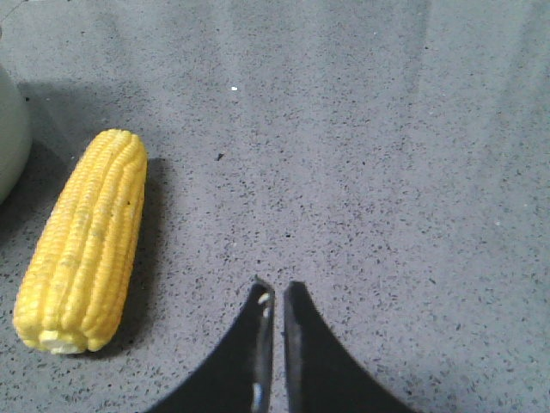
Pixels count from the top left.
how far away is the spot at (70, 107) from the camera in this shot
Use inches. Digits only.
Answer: 16
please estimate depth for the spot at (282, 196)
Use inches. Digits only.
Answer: 12
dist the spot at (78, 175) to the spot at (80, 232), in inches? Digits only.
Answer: 2
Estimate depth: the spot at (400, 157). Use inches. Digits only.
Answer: 12
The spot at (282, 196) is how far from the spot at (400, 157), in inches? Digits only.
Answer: 4
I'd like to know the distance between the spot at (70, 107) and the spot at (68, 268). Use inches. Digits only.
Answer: 9
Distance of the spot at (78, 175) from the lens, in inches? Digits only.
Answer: 10
